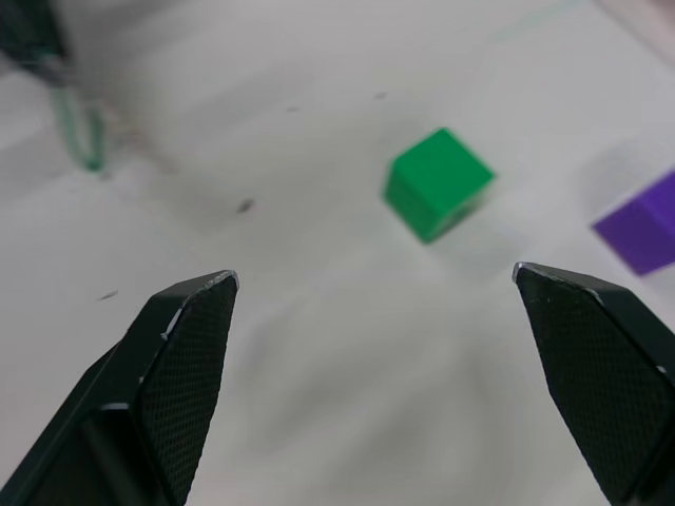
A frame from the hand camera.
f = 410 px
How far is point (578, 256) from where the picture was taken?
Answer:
About 0.169 metres from the camera.
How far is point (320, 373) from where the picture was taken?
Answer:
About 0.137 metres from the camera.
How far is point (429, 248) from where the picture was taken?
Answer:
About 0.168 metres from the camera.
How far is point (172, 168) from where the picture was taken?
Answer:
About 0.173 metres from the camera.
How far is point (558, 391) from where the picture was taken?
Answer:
About 0.085 metres from the camera.
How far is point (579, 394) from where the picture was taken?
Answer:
About 0.078 metres from the camera.
